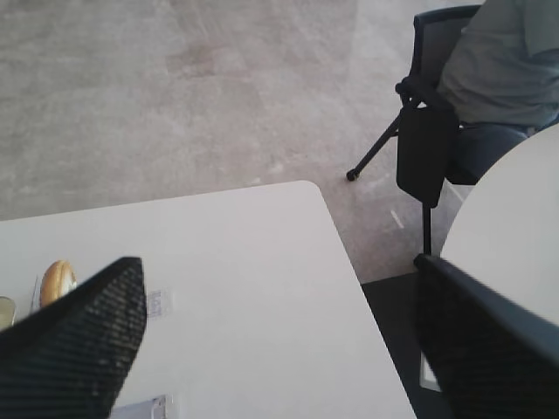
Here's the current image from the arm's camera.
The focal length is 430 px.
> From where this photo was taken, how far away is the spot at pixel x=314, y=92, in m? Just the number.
2.536
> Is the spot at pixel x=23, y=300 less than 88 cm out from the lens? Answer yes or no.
Yes.
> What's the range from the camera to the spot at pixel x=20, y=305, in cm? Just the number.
60.0
